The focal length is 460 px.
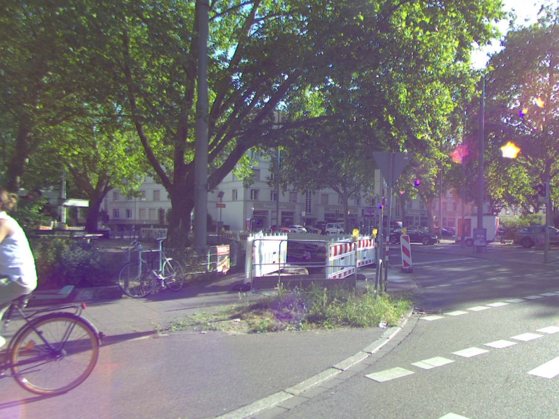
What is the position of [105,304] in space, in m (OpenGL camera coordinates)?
(-2.81, -1.50, -7.87)

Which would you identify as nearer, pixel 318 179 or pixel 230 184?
pixel 318 179

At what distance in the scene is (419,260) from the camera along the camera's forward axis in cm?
1903

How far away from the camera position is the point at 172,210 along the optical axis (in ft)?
67.7

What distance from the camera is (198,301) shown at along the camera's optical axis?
805 cm

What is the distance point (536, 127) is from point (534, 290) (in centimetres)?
4051

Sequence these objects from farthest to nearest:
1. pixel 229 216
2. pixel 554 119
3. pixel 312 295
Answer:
1. pixel 229 216
2. pixel 554 119
3. pixel 312 295

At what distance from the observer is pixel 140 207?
82924 mm

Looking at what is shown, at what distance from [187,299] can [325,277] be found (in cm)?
359

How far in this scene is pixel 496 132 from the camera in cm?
3938

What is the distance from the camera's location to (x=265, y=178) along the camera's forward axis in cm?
7293

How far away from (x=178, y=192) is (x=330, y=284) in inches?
493

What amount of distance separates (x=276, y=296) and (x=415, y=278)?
19.7 ft

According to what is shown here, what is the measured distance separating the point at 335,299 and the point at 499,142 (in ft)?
114

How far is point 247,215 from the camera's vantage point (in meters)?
71.2

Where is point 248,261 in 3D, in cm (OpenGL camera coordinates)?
(-67, -113, -1037)

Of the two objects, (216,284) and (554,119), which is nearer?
(216,284)

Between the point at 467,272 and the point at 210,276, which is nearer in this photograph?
the point at 210,276

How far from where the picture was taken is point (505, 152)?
120 feet

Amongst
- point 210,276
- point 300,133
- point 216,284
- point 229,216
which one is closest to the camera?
point 216,284

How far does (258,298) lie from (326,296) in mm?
1340

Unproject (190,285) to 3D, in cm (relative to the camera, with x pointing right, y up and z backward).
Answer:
(-193, -161, -1033)

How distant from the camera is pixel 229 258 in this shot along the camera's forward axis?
46.9 feet
